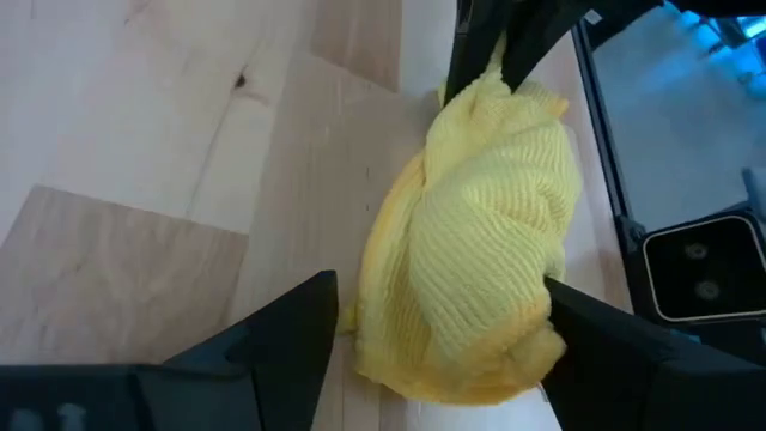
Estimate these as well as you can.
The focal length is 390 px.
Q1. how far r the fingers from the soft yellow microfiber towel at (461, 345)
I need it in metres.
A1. 0.026 m in a straight line.

